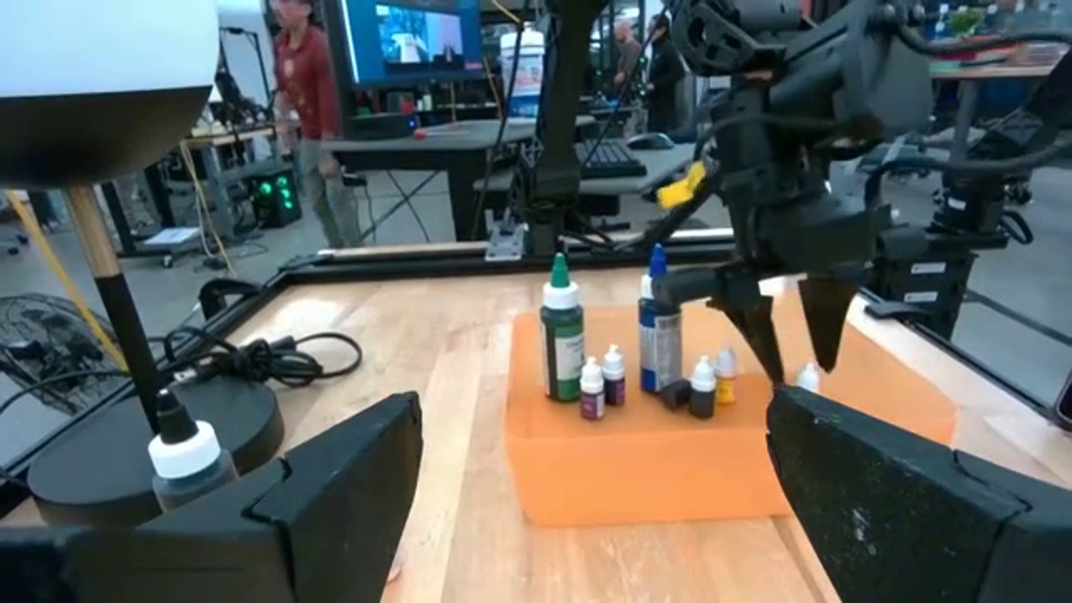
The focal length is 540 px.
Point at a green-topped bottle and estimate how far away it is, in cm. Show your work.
Pixel: (558, 340)
Edges: (559, 252), (565, 401)
Size in pixels = √((565 - 559)² + (401 - 252)²) = 149 px
True size ≈ 11.8 cm
Distance from the camera = focal length × true size / size in pixels = 540 × 11.8 / 149 = 42.8 cm
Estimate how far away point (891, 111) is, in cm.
28.1
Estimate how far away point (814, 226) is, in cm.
31.5
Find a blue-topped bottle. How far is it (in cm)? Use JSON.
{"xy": [657, 340], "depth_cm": 41.2}
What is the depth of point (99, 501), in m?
0.32
